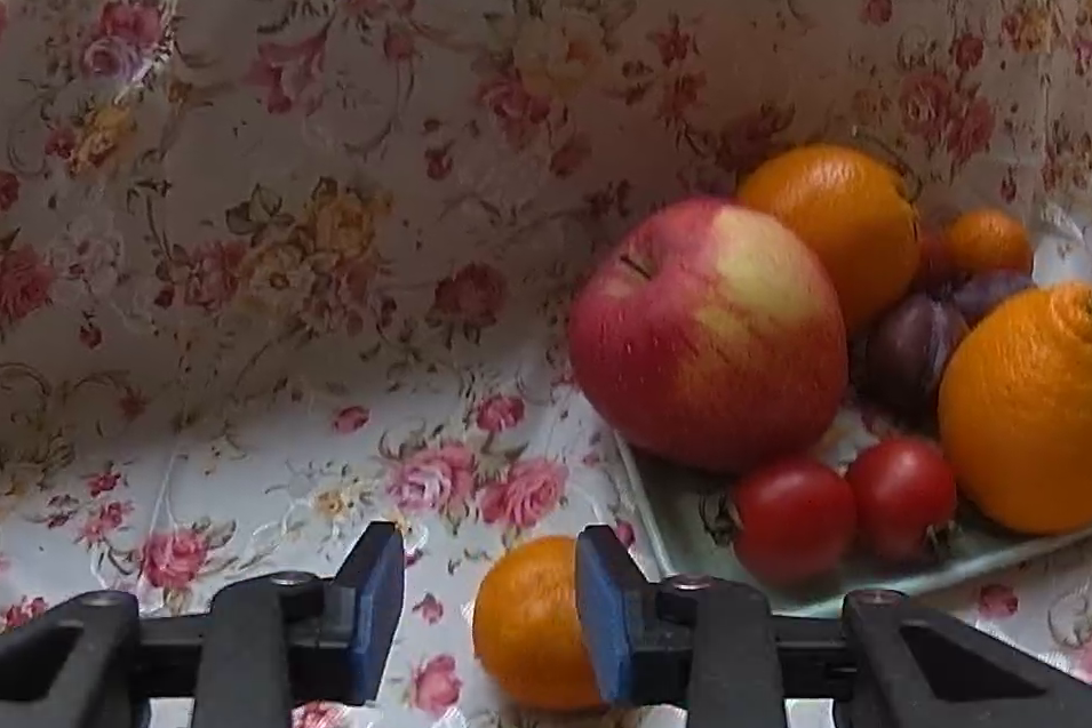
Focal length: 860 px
If you tore the picture into two strips with a vertical tear separating the small orange at x=525, y=618 from the apple, which strip would the apple be on, the right or left strip?
right
If the arm picks up objects in order from the right of the image to the left, which does it grab first, the apple or the small orange at x=525, y=618?
the apple
Suppose you tipped the photo onto its side so its top edge faced right. Which of the apple or the small orange at x=525, y=618 would sit nearer the left edge?
the small orange
